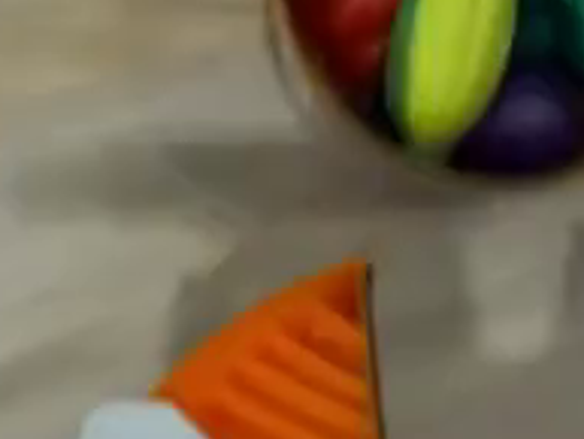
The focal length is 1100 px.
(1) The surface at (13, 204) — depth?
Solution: 43.3 centimetres or so.
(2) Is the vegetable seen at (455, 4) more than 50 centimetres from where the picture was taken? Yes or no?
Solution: no
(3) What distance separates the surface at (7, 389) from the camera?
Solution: 42.0 centimetres or so.
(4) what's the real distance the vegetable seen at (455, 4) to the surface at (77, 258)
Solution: Around 17.4 centimetres, point to point.
